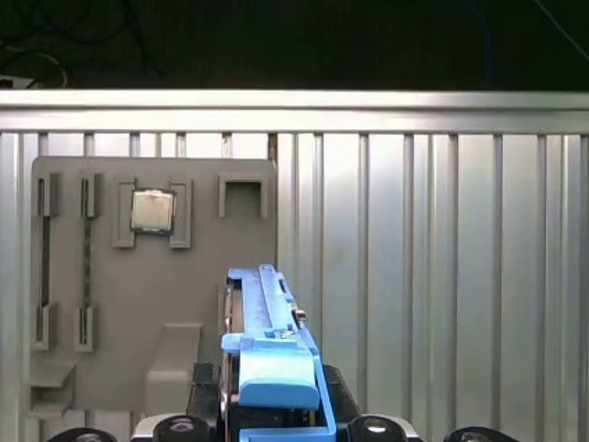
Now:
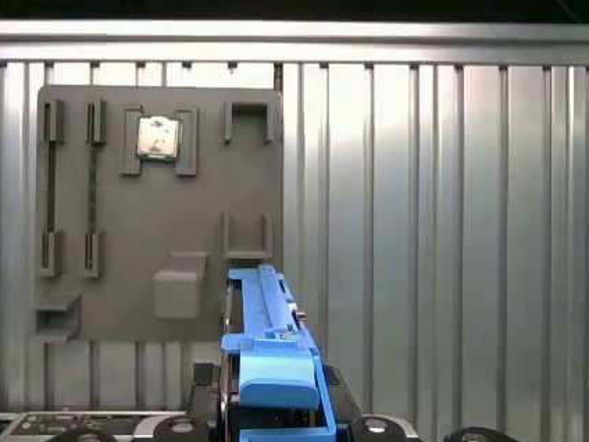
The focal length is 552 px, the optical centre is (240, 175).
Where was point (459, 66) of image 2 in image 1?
[453, 134]
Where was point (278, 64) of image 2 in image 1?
[272, 134]
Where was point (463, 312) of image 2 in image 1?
[457, 380]
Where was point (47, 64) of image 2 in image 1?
[42, 134]
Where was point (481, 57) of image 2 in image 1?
[475, 125]
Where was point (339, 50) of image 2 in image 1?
[334, 119]
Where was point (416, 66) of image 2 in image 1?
[410, 135]
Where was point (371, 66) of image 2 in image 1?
[366, 135]
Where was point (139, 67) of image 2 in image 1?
[133, 137]
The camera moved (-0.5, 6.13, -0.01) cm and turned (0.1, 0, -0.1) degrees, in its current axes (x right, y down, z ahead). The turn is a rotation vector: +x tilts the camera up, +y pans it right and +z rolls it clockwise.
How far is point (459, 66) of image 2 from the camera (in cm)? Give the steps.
Match in image 1: (453, 134)
Lens distortion: small
Corrected for the turn = (453, 134) rotated by (-0.1, 0, 0.1) degrees = (453, 135)
Shift in y = 135 - 66 = 69 px
Pixels from centre = 135 - 175 = -40 px
Depth = (focal length · move down - pixels from centre · move ahead) / shift = (552 · 6.13 - (-40) · (-0.01)) / 69 = (3383.76 - 0.4) / 69 = 3383.36 / 69 = 49.0 cm
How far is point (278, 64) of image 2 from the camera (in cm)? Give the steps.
Match in image 1: (272, 134)
Lens distortion: small
Corrected for the turn = (272, 134) rotated by (-0.1, 0, 0.1) degrees = (272, 135)
Shift in y = 135 - 64 = 71 px
Pixels from centre = 135 - 175 = -40 px
Depth = (focal length · move down - pixels from centre · move ahead) / shift = (552 · 6.13 - (-40) · (-0.01)) / 71 = (3383.76 - 0.4) / 71 = 3383.36 / 71 = 47.7 cm
